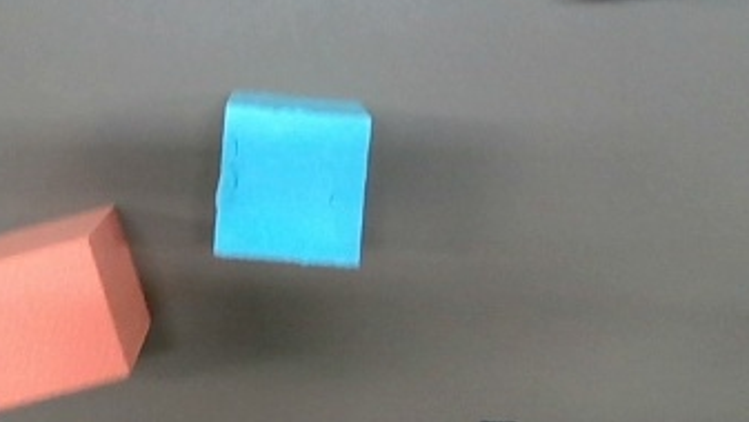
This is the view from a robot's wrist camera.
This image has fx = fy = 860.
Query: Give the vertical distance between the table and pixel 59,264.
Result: 58 mm
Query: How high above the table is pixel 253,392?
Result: 0 mm
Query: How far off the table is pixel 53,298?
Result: 59 mm
